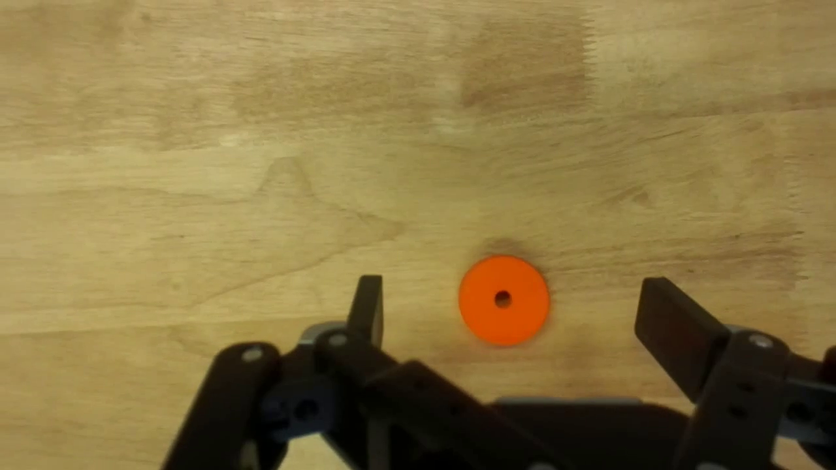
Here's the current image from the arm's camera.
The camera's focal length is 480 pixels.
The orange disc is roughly 3.9 cm across.
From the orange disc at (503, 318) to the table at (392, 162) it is 8.3 cm.
